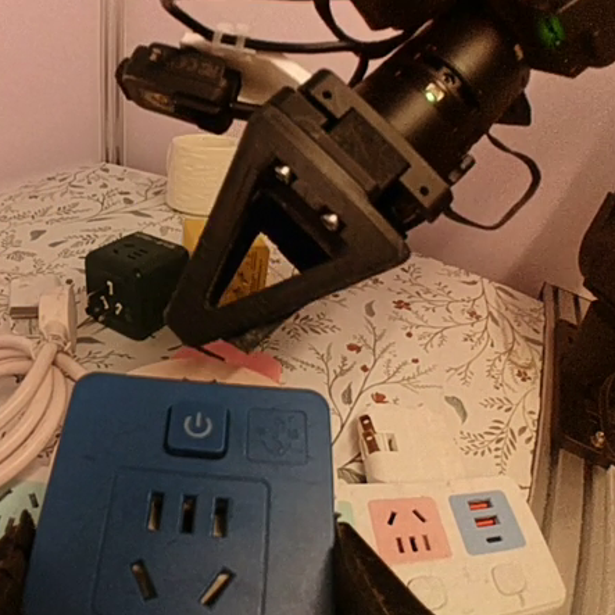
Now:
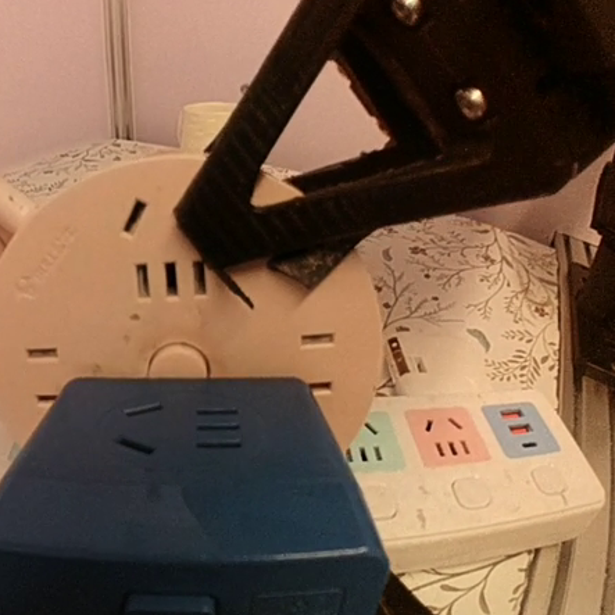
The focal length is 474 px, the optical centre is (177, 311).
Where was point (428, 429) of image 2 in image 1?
[390, 522]
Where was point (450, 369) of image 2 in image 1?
[422, 448]
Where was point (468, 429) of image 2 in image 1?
[432, 522]
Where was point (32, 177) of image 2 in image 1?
[17, 201]
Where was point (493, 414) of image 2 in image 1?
[460, 505]
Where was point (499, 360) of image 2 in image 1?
[474, 432]
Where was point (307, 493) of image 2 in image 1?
on the gripper
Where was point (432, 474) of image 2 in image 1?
hidden
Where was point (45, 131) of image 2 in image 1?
[33, 151]
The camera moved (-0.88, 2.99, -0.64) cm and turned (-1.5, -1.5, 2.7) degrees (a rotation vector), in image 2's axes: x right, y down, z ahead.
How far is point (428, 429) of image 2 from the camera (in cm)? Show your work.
Match in image 1: (390, 522)
Lens distortion: too large to triangulate
Estimated depth ~ 18.0 cm
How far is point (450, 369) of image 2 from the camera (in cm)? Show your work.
Match in image 1: (422, 448)
Lens distortion: too large to triangulate
Estimated depth ~ 23.3 cm
